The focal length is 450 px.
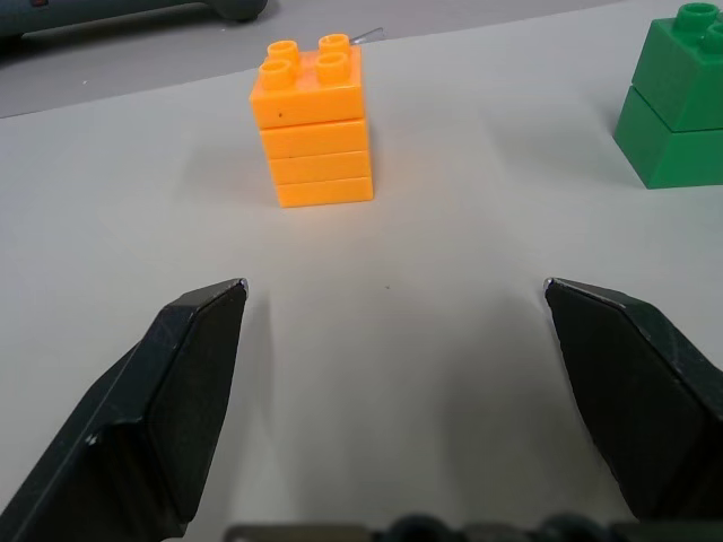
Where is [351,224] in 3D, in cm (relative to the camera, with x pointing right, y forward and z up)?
(-0.3, 13.5, 1.5)

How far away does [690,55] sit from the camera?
0.114m

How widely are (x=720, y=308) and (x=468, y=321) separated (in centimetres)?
5.7

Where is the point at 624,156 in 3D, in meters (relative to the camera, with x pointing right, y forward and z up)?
(0.085, 0.142, 0.038)

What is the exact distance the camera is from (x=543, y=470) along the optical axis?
0.273 feet

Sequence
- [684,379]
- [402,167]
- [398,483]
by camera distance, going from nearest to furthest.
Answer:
[684,379] < [398,483] < [402,167]

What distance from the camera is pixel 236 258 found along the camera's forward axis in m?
0.131

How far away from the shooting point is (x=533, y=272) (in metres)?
0.114

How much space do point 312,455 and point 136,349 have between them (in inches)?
1.62

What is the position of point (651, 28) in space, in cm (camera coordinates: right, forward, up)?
(8.5, 12.9, 7.2)

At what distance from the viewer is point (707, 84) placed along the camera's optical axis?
0.113m

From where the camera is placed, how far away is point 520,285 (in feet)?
0.367

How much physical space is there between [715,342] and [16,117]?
1.013ft

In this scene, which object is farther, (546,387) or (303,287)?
(303,287)

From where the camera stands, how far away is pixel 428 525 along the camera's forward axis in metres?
0.061

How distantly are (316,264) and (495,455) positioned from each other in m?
0.067

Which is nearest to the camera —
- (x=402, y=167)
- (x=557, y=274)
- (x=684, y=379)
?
(x=684, y=379)

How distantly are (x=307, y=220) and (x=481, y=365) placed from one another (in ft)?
0.227

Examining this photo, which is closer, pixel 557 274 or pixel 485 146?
pixel 557 274

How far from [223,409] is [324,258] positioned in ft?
0.174

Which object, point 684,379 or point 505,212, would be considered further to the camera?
point 505,212

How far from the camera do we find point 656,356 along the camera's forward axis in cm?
6.5

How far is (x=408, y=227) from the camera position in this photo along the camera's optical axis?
5.16 inches
